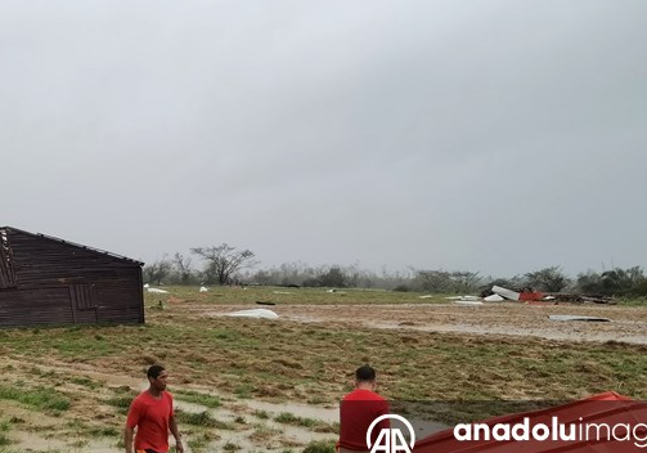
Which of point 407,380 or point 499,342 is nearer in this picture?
point 407,380

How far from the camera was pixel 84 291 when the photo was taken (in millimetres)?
28690

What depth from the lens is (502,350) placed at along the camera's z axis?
22456 millimetres

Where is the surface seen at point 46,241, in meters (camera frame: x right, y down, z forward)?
(-11.50, 0.62, 27.93)

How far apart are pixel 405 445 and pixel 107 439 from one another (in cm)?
547

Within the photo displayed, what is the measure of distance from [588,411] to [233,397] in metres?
8.69

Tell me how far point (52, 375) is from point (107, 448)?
7.03 m

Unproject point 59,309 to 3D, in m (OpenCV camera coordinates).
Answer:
(-11.07, 3.48, 27.97)

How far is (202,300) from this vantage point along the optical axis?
171 ft

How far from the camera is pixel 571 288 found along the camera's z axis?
248ft

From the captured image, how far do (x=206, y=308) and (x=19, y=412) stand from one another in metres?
32.0

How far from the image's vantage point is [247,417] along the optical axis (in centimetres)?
1192

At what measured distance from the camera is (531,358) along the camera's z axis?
67.9 ft

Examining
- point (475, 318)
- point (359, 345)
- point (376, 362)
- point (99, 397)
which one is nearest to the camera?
point (99, 397)

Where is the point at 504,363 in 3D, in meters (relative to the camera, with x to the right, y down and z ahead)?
(4.89, 3.81, 19.47)

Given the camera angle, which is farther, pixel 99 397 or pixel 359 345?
pixel 359 345

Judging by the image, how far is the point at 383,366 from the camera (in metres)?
18.7

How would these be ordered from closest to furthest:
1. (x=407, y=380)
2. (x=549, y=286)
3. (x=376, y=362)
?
(x=407, y=380), (x=376, y=362), (x=549, y=286)

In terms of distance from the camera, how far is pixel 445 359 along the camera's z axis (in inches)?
790

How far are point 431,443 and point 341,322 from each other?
28211 mm

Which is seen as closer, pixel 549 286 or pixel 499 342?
pixel 499 342

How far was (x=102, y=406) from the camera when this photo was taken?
12332mm

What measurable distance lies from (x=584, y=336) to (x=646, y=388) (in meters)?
13.2
